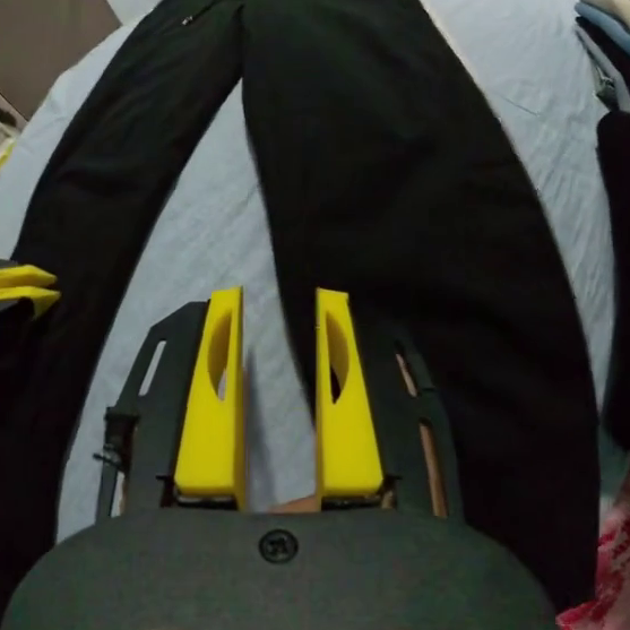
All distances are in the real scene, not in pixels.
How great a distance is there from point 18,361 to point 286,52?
44.9 centimetres

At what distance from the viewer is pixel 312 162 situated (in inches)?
9.68

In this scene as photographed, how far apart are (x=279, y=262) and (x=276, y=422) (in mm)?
113

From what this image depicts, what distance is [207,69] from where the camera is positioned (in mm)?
318

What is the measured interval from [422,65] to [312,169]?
0.616 feet

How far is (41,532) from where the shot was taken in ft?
0.596

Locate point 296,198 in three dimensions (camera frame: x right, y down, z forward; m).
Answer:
(-0.014, -0.092, 0.241)

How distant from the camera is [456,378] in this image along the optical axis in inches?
7.32

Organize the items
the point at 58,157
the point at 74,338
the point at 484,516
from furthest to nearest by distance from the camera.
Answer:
the point at 58,157 > the point at 74,338 > the point at 484,516

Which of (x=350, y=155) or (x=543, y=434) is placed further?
(x=350, y=155)

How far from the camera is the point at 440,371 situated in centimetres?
18.8

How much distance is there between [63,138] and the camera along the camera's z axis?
33.1cm

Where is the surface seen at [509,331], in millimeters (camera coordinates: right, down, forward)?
(127, 11, 186)

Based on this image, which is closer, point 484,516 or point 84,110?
point 484,516

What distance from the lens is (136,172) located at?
279mm

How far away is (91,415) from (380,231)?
0.901 ft

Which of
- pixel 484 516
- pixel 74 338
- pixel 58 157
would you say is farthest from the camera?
pixel 58 157

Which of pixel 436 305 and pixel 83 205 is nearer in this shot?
pixel 436 305

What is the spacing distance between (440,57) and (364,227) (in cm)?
25.0

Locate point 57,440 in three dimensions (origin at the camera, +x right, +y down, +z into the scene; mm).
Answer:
(-222, 112, 207)

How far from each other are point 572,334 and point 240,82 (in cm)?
41.5

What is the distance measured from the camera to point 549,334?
18.2 cm

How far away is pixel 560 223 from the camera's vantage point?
21.2 centimetres
